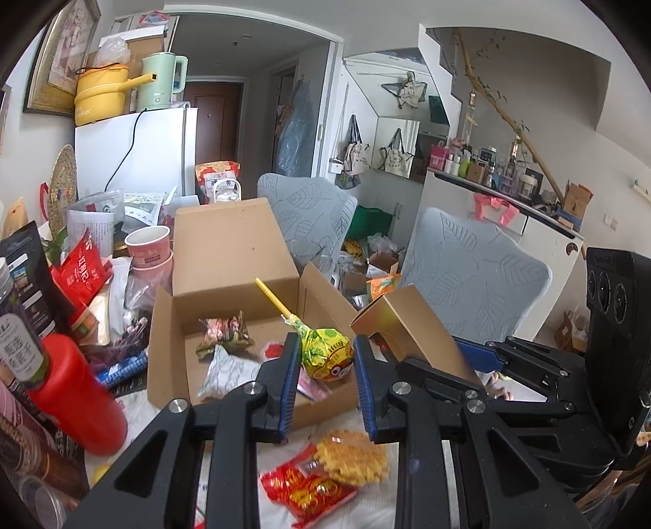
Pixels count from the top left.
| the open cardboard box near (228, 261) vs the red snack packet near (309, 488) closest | red snack packet |
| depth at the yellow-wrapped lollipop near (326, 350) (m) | 0.11 |
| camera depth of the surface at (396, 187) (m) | 2.12 |
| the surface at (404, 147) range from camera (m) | 2.25 |
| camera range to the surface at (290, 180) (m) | 0.83 |
